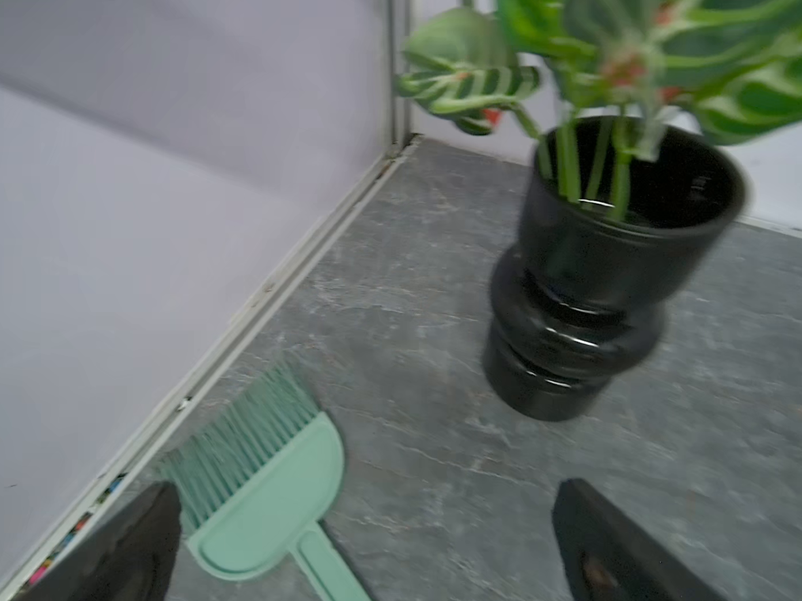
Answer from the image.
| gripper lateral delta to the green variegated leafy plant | Right: 3.1 in. |
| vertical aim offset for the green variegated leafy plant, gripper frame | Up: 3.8 in. |
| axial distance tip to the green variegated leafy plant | 1.7 in. |
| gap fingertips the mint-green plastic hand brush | 8.1 in. |
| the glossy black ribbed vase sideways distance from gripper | Right: 5.0 in. |
